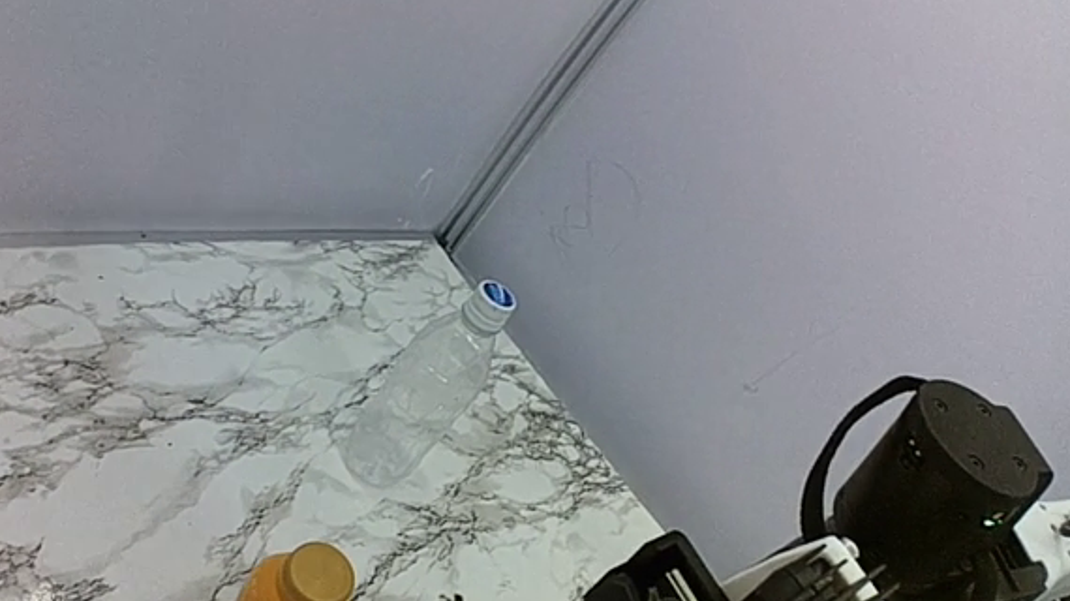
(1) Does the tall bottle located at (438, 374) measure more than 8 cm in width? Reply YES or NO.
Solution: NO
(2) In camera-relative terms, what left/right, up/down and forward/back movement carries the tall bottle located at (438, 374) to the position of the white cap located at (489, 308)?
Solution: Right 3.9 cm, up 4.7 cm and back 1.6 cm
